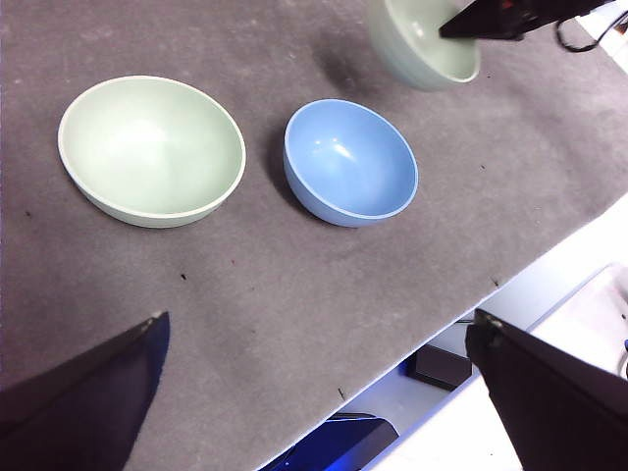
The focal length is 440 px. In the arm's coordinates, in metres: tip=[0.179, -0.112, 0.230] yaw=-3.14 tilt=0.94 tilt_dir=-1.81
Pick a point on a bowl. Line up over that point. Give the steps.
Bowl: at (151, 149)
Going straight down, the gripper lands at: (219, 433)
Offset right in the picture ≈ -0.089 m
Offset up in the picture ≈ 0.231 m
Picture right, in the arm's axes = (cos(yaw), sin(yaw)) = (cos(-3.14), sin(-3.14)) = (-1.000, -0.002)
Picture up, in the arm's axes = (-sin(yaw), cos(yaw)) = (0.002, -1.000)
Move = offset right · picture right + offset up · picture up = -0.089 · (-1.000, -0.002) + 0.231 · (0.002, -1.000) = (0.089, -0.231) m
Target = tip + move = (0.179, -0.112) + (0.089, -0.231) = (0.268, -0.343) m
Length of the move = √(0.089² + (-0.231)²) = 0.248 m
Lined up before the move (within 0.02 m)? 0.248 ≥ 0.02, so no
